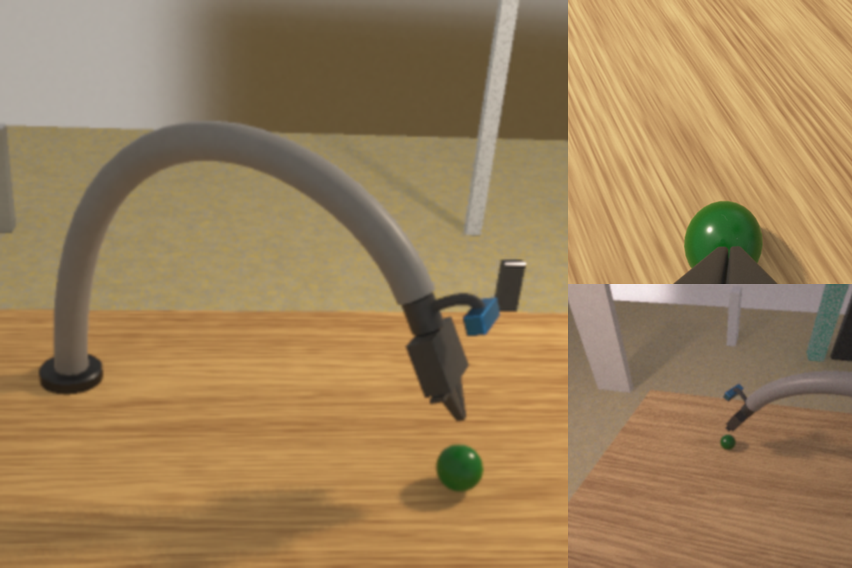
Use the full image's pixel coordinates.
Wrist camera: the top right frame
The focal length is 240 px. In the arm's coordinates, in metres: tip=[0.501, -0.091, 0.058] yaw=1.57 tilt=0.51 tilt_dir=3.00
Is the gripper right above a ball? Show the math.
Ball: pixel (722, 231)
Where the gripper would land: (729, 251)
Offset right in the image ~ -0.005 m
Offset up in the image ~ 0.011 m
Image right, in the arm's axes = (cos(yaw), sin(yaw)) = (cos(1.57), sin(1.57)) = (0.001, 1.000)
Image up, in the arm's axes = (-sin(yaw), cos(yaw)) = (-1.000, 0.001)
Move = offset right * image right + offset up * image up = -0.005 * (0.001, 1.000) + 0.011 * (-1.000, 0.001) = (-0.011, -0.005) m
Goal = tip + move = (0.501, -0.091) + (-0.011, -0.005) = (0.490, -0.096) m
Distance to move = sqrt((-0.011)**2 + (-0.005)**2) = 0.012 m
Lined up (within 0.02 m)? 0.012 < 0.02, so yes
